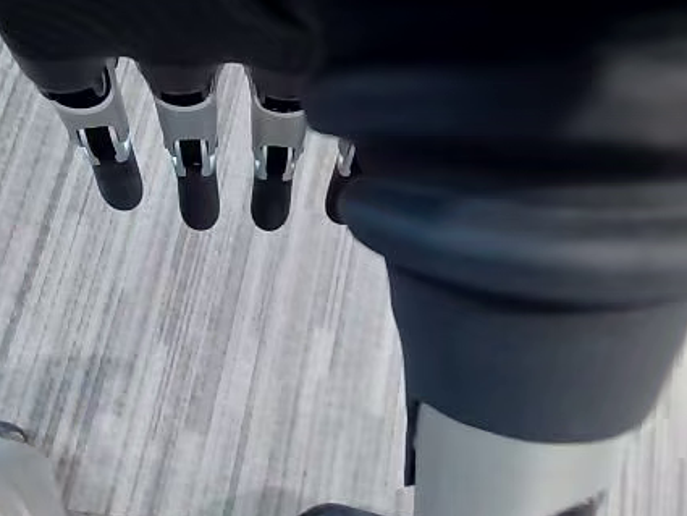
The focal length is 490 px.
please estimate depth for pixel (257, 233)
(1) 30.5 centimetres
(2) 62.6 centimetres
2

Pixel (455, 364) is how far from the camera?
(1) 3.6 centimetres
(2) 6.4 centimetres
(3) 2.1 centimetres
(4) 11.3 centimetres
2

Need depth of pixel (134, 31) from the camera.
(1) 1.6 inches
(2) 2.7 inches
2

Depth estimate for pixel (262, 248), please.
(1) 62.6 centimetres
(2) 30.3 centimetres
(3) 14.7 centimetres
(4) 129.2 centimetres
1

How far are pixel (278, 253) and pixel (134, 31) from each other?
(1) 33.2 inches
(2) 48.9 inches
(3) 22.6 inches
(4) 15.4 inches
3

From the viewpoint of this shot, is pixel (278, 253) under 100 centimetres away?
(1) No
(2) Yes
2

